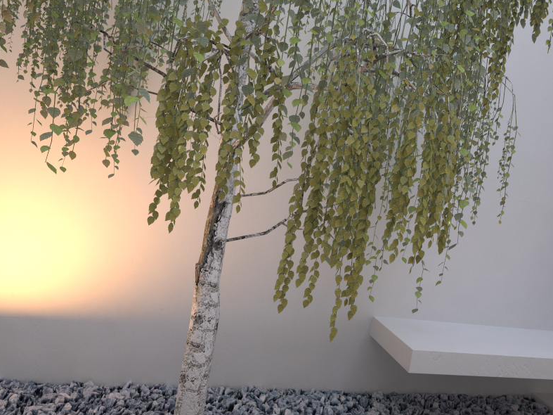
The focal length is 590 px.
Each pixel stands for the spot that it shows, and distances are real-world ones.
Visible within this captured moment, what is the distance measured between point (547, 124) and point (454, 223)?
2.61 ft

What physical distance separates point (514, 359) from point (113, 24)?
2.26 m

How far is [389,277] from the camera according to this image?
312 cm

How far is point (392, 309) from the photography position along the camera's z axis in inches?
123

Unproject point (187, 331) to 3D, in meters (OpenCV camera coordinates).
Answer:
(-0.40, 0.60, 3.03)

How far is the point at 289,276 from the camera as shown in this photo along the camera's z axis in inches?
65.9

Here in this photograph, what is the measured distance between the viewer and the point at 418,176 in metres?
3.11

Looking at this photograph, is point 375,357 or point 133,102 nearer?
point 133,102

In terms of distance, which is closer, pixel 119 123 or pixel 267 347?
pixel 119 123

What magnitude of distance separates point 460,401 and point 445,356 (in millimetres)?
815

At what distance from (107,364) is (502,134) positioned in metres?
2.26

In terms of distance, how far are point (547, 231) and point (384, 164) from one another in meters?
1.07

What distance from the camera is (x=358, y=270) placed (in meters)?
1.54

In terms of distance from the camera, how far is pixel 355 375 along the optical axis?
10.2ft

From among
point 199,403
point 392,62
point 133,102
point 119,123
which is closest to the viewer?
point 133,102

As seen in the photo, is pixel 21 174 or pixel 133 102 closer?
pixel 133 102

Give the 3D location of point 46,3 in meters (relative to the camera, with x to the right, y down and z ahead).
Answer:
(-0.73, -0.67, 2.31)

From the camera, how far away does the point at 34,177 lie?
2950 millimetres

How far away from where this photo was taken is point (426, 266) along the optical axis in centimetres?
314

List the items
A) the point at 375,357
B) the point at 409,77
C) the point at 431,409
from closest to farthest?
the point at 409,77 → the point at 431,409 → the point at 375,357

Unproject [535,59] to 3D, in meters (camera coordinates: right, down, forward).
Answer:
(1.40, -0.85, 3.15)

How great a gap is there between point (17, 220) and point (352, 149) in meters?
1.96

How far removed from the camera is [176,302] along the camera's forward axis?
3023 millimetres
